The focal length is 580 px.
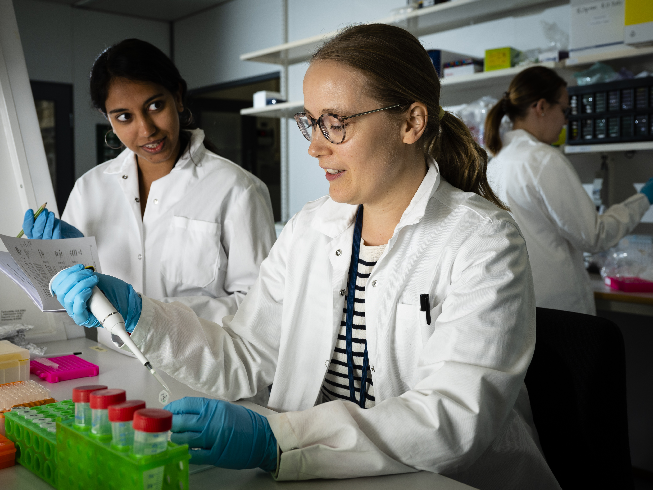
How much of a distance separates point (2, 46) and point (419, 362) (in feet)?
5.28

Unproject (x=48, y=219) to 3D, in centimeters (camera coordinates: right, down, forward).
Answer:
(-73, -7, 151)

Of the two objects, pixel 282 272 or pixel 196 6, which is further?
pixel 196 6

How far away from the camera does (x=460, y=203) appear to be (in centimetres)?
113

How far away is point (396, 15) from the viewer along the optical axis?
132 inches

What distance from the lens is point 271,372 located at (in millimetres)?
1265

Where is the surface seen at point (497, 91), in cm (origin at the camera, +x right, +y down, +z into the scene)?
(97, -87, 329)

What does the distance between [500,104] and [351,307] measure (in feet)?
5.66

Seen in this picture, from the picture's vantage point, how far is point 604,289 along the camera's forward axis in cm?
242

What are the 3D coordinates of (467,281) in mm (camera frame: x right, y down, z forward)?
(245, 63, 1008)

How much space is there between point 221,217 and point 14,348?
2.17ft

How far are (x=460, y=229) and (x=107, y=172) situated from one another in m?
1.19

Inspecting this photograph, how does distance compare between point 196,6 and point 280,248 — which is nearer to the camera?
point 280,248

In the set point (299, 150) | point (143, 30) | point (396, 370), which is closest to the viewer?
point (396, 370)

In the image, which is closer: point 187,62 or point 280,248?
point 280,248

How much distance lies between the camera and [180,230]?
1.68 meters

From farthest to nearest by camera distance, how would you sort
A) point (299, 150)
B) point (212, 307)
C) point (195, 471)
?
1. point (299, 150)
2. point (212, 307)
3. point (195, 471)

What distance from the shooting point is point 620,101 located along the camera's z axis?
8.35ft

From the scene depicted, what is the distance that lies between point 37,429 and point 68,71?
5.24 m

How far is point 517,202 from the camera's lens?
7.90 feet

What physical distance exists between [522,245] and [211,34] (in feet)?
16.5

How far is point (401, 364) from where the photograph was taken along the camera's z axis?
1.11 metres

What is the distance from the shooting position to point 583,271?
2.40 m
